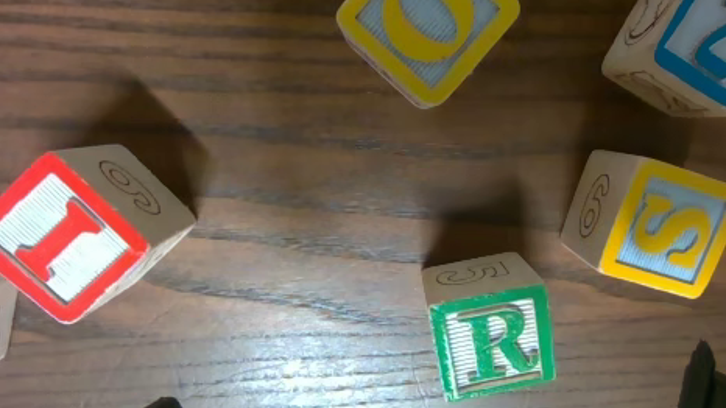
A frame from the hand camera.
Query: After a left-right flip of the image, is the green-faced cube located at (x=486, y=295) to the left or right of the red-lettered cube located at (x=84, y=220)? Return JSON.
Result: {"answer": "left"}
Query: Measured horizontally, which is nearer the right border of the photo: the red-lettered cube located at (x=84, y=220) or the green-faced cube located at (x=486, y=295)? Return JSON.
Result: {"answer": "the green-faced cube"}
